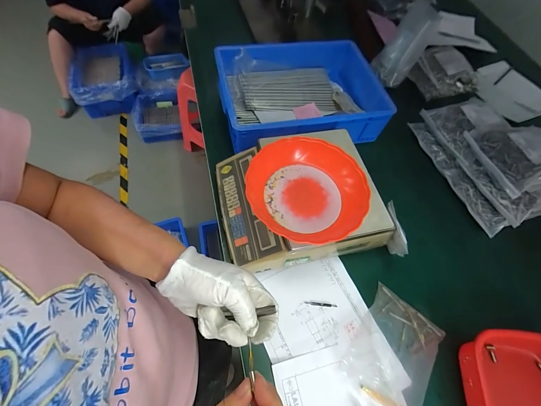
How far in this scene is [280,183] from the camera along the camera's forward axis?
1.632 feet

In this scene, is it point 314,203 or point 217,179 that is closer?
point 314,203

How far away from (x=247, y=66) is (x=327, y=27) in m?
0.428

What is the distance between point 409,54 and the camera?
0.721 m

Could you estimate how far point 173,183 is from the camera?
4.904 ft

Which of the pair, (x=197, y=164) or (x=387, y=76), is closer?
(x=387, y=76)

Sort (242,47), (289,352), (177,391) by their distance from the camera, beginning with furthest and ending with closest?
1. (242,47)
2. (289,352)
3. (177,391)

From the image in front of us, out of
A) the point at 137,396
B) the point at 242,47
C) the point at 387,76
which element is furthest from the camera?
the point at 387,76

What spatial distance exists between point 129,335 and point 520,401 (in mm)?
626

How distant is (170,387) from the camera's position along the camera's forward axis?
0.315 m

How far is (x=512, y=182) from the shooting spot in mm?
542

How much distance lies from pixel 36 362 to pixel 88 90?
1531mm

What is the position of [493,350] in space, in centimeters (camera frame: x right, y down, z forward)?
(40.7, 27.0, 47.7)

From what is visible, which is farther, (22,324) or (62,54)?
(62,54)

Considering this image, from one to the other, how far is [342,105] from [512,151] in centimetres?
38.6

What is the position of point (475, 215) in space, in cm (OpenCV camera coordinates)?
(47.7, 3.0, 61.0)

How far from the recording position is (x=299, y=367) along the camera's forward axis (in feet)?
1.482

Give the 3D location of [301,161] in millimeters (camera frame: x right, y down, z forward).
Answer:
(60, -81, 515)

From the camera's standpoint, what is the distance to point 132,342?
255 mm

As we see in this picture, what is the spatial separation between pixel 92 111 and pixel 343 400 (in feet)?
5.656

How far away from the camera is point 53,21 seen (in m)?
1.144

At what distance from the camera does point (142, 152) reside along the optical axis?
4.735 ft

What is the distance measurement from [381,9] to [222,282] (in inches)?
41.94
